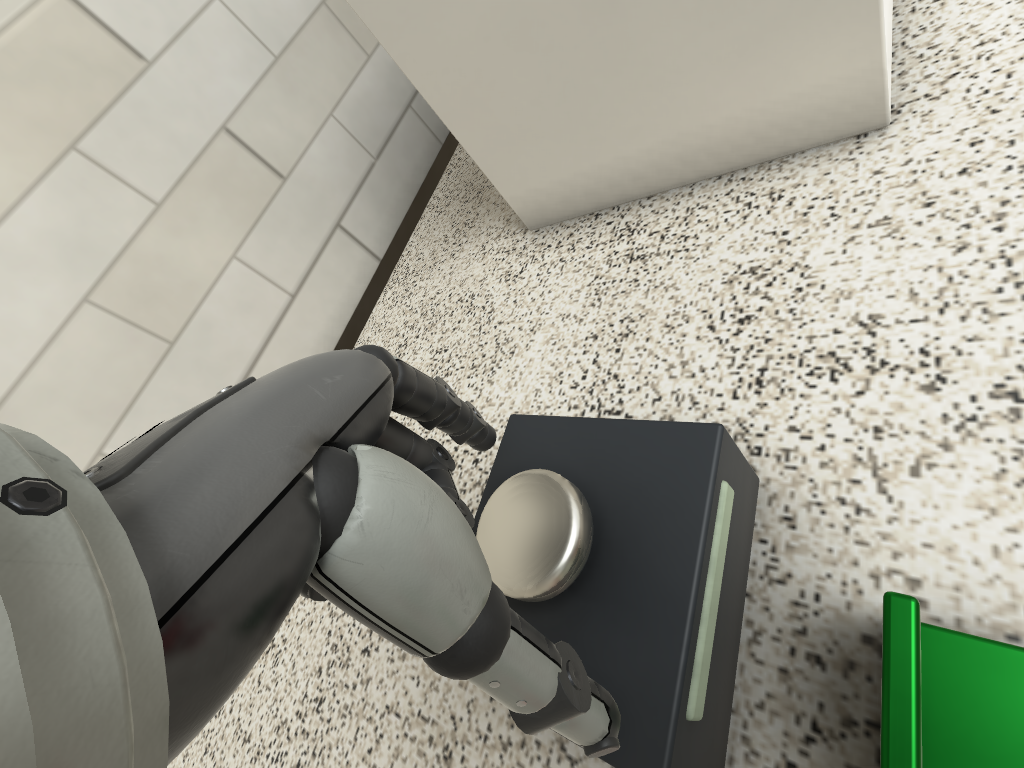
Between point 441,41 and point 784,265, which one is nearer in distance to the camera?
point 784,265

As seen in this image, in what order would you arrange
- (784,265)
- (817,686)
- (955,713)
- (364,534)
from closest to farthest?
(364,534)
(955,713)
(817,686)
(784,265)

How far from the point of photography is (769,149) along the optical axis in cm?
30.3

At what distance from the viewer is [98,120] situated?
40.1cm

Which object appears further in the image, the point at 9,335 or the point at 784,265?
the point at 9,335

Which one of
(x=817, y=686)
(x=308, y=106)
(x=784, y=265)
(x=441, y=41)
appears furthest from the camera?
(x=308, y=106)

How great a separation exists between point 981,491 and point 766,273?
0.146m

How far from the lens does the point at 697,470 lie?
0.174 metres

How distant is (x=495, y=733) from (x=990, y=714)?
0.195m

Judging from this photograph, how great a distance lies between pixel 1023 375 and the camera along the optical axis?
7.09 inches

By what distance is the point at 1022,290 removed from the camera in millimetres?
194

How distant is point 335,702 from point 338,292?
42.5 centimetres

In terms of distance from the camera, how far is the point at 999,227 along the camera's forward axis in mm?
210

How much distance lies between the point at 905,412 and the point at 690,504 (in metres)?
0.110

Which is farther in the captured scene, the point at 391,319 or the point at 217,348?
the point at 391,319

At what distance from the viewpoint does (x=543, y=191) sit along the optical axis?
396 mm

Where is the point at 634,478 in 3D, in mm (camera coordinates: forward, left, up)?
(188, -50, -38)

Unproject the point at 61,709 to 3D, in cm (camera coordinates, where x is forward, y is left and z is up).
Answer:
(3.2, 3.1, -2.3)

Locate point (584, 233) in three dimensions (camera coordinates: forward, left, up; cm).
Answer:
(39.4, -6.2, 12.8)

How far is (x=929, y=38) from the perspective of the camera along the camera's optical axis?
0.283m

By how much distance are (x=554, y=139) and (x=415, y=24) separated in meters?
0.117

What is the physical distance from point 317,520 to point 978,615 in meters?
0.215

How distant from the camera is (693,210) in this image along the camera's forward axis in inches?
13.01
